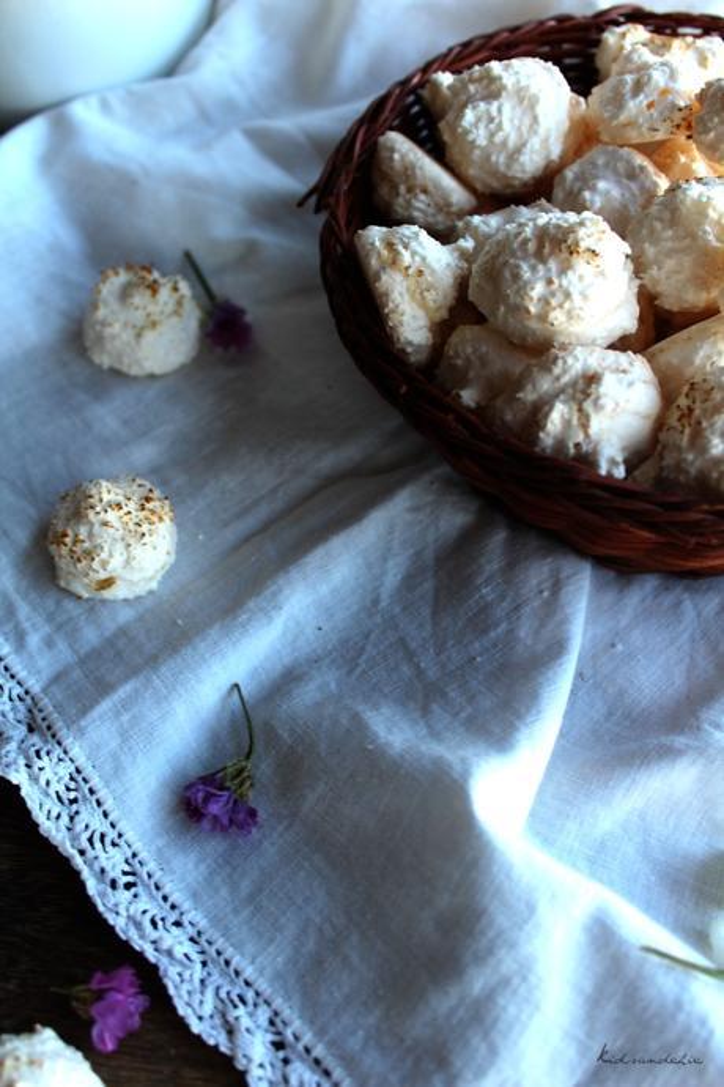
**Question:** What's the depth of the dried purple flower at pixel (225, 791) in this frame? Reply in plain English.
**Answer:** It's roughly 50.1 cm from the lens.

**Question:** Are the camera and the green stem at pixel (247, 722) separated by more than 100 cm?
**Answer:** no

**Question:** How far away from the viewer does the coconut macaroon at pixel (584, 408) sit? Reply in plain English.
**Answer:** Around 49.4 cm.

**Question:** Point (532, 490) is how far from the camera? Reply in plain English.
**Answer:** The depth is 50.2 cm.

